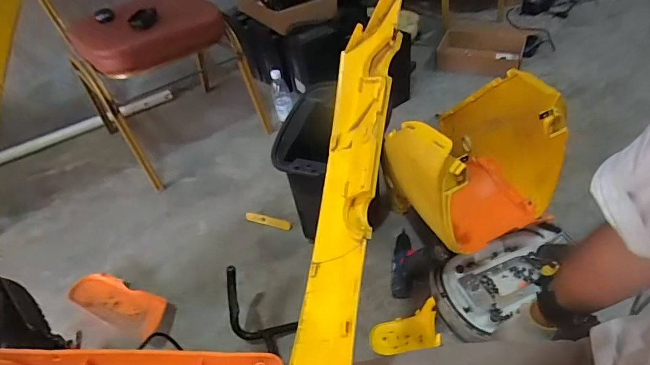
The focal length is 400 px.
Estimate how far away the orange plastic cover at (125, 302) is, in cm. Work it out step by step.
Edge pixels: (73, 285), (170, 327)
Actual span ≈ 26.9 cm
Span in the image = √((170 - 73)² + (327 - 285)²) = 106 px
Depth = focal length · actual span / span in the image = 400 · 26.9 / 106 = 101.5 cm
